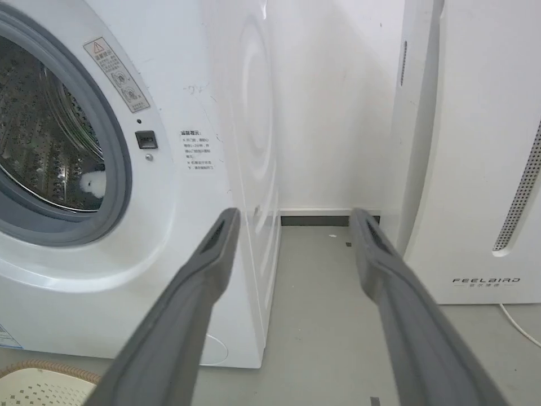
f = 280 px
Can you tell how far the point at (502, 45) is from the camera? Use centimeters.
around 34.5 cm
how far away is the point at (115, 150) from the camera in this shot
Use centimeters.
around 35.5 cm
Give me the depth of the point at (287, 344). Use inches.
around 24.2 in
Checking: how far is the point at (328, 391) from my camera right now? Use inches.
around 20.5 in
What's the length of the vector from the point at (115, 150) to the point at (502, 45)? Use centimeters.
around 53.0 cm
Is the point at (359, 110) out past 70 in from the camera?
no
